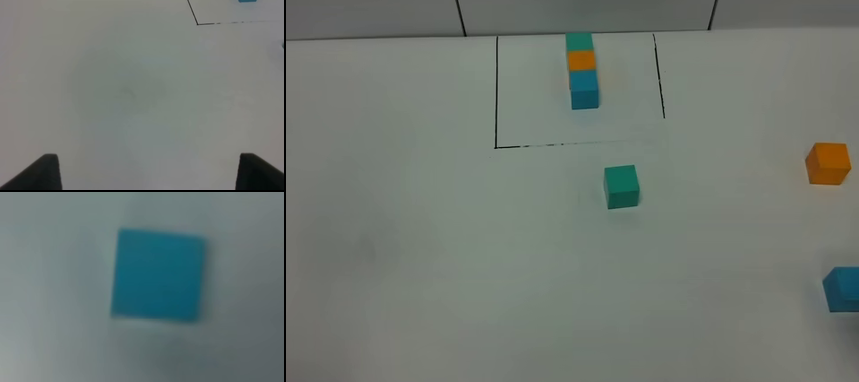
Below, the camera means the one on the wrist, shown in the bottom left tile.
Question: Confirm or deny: the blue cube near (158, 274) is wider than 0.07m. Write 1 for yes and 0 for no.
Answer: 0

